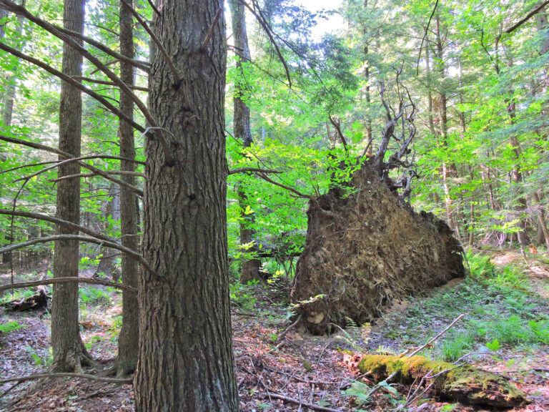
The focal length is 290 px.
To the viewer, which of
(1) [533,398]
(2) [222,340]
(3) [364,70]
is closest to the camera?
(2) [222,340]

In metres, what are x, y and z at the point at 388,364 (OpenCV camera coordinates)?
(1.38, 1.91, 3.52)

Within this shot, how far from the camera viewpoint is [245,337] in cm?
486

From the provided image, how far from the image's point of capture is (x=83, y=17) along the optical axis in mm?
4309

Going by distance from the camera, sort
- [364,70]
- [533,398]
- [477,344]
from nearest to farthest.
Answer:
1. [533,398]
2. [477,344]
3. [364,70]

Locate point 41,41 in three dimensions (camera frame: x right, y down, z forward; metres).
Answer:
(-6.16, -4.37, 7.71)

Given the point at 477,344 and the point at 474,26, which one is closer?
the point at 477,344

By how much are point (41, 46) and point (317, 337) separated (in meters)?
7.77

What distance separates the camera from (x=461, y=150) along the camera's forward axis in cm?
1028

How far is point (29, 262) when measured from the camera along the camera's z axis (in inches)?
614

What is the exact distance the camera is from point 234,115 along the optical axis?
29.3 feet

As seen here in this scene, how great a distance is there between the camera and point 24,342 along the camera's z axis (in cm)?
540

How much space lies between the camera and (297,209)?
6891mm

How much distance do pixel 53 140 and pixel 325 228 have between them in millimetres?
15958

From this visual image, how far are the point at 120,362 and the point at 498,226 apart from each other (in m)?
12.0

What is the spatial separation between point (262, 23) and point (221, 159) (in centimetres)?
126

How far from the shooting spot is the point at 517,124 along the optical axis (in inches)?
357

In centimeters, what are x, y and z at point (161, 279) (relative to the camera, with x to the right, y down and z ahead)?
(-73, 47, 188)

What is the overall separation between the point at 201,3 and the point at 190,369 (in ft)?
8.29

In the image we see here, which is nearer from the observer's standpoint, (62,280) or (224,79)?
(62,280)

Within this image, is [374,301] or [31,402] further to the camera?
[374,301]

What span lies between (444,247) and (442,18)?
997 cm

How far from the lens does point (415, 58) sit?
13.5 m
